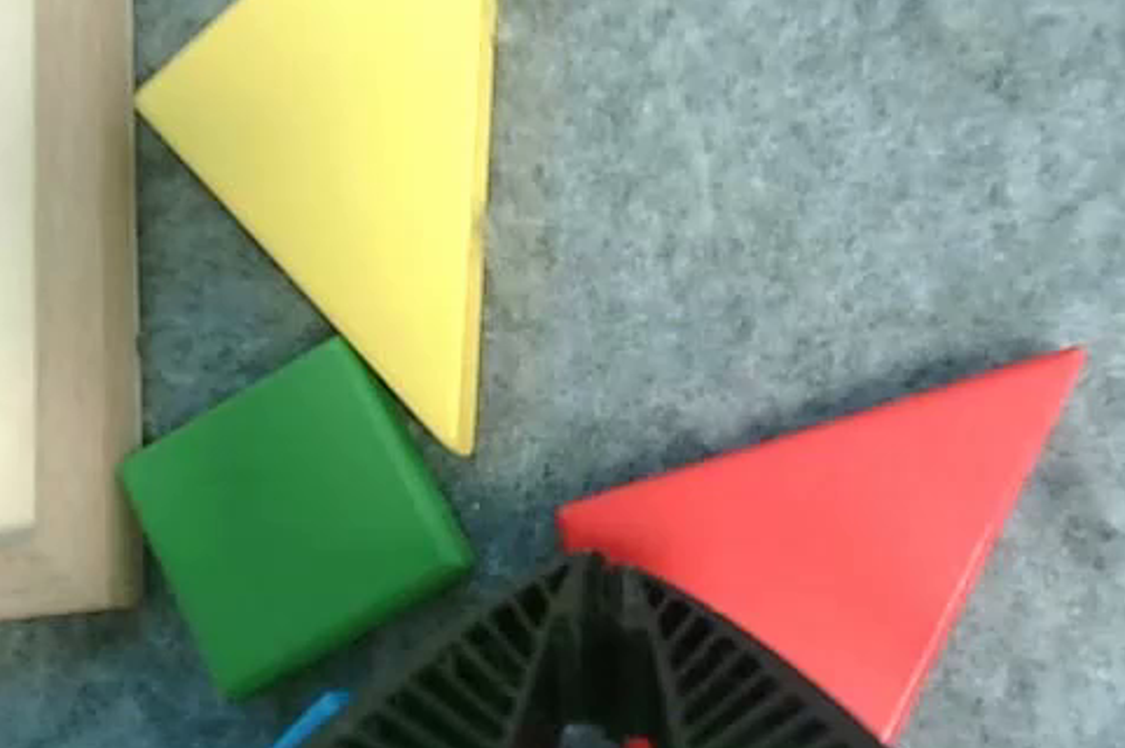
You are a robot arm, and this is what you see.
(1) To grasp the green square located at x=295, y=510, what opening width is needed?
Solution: ~3.5 cm
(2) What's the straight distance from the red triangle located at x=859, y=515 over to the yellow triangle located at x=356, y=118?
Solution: ~8.4 cm
